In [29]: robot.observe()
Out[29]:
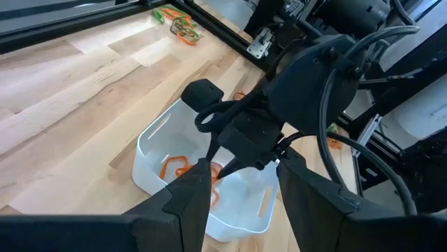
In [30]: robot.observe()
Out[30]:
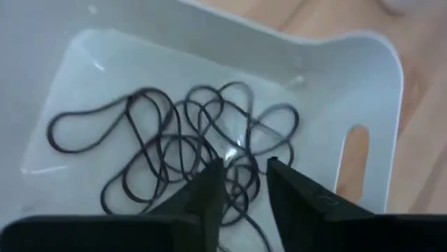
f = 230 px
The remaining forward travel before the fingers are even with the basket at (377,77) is 2 cm.
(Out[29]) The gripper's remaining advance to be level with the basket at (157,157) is 22 cm.
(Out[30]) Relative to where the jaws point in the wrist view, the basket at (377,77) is 4 cm up.
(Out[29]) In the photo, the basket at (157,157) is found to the left of the gripper.
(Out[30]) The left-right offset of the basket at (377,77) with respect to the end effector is 7 cm to the right.
